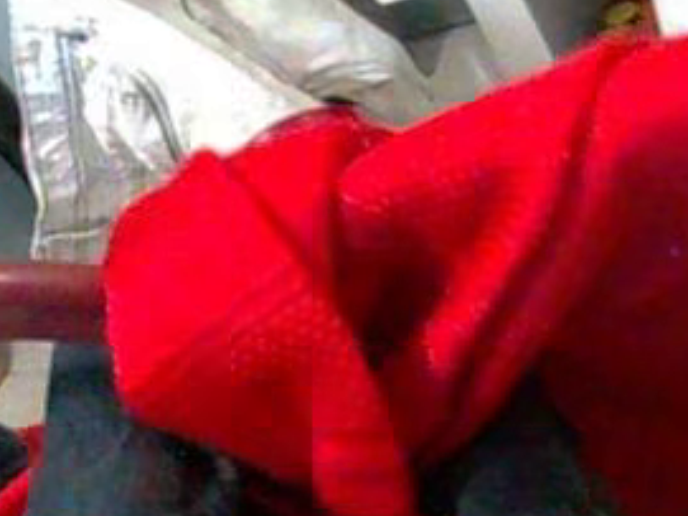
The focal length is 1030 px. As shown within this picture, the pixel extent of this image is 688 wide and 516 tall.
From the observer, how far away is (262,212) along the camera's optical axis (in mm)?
61

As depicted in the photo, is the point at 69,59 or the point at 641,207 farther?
the point at 69,59

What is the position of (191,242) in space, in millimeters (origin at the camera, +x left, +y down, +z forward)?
(9, -1, 61)

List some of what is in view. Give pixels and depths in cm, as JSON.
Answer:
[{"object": "red garment", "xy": [333, 385], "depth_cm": 5.9}]

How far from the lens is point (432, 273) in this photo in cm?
6.5

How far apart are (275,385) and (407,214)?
13 mm

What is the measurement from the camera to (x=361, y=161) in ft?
0.213

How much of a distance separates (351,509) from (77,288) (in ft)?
0.083

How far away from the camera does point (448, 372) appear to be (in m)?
0.065

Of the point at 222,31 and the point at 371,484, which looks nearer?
the point at 371,484

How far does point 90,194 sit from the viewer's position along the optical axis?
2.093 feet

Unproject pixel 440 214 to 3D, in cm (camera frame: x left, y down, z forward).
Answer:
(-0.6, -0.2, 6.3)

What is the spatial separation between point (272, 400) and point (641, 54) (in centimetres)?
3.0

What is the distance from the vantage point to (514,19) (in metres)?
1.077

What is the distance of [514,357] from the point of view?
0.220 feet

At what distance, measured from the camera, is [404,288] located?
66 mm

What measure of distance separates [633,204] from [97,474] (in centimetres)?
3.9
